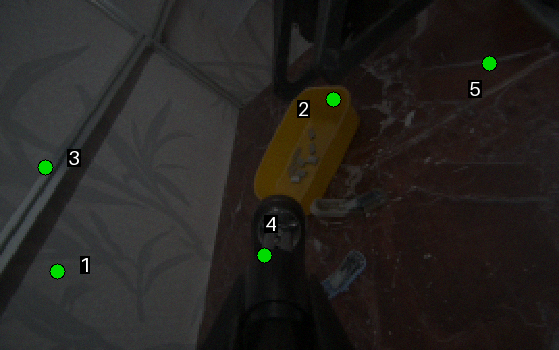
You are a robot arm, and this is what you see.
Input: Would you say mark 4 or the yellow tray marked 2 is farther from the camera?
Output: the yellow tray marked 2
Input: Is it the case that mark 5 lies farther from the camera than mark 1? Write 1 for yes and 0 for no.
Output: 0
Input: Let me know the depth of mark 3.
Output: 42.4 centimeters
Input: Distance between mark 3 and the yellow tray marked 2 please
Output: 62.7 centimeters
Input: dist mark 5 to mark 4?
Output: 37.1 centimeters
